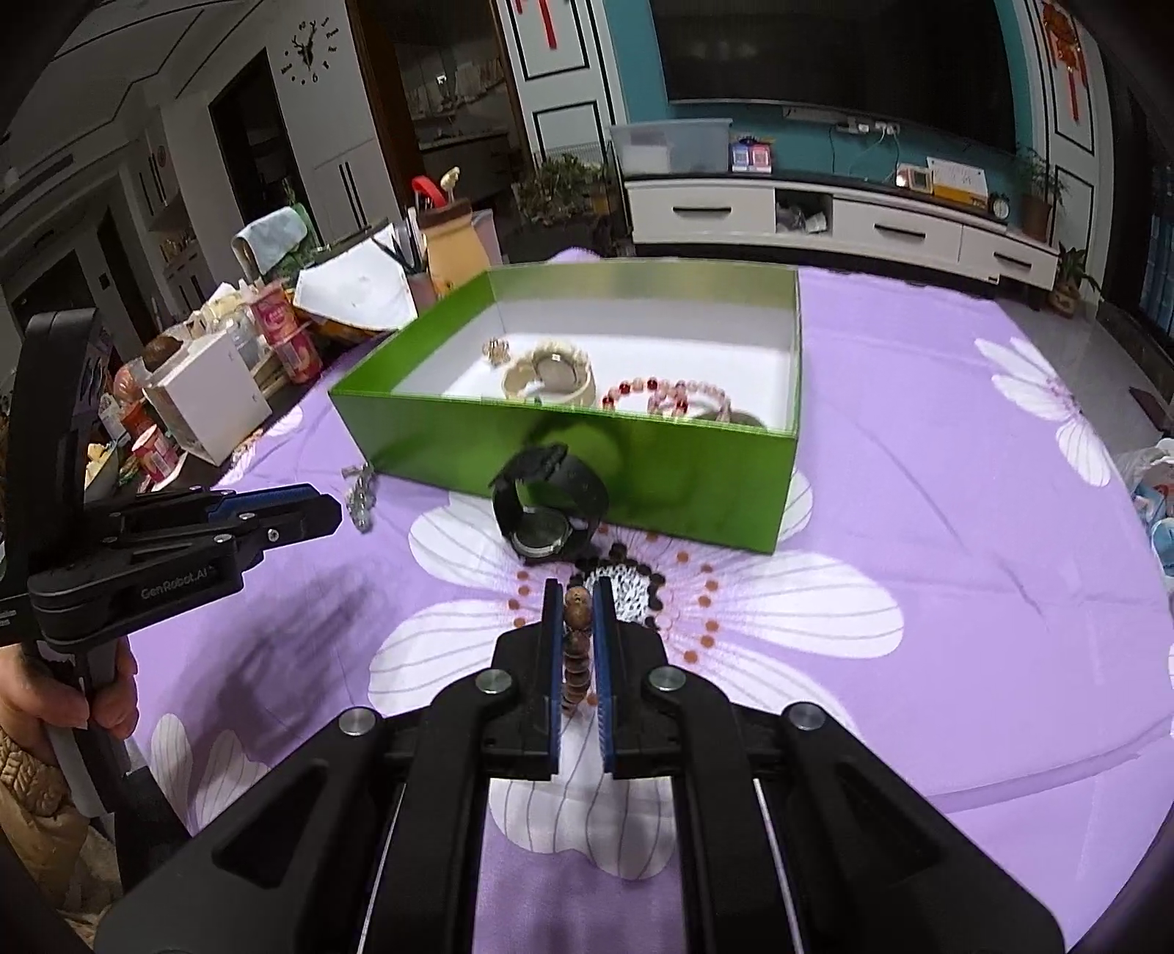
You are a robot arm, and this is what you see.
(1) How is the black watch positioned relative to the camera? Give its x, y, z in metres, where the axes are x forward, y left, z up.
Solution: (0.233, 0.019, -0.030)
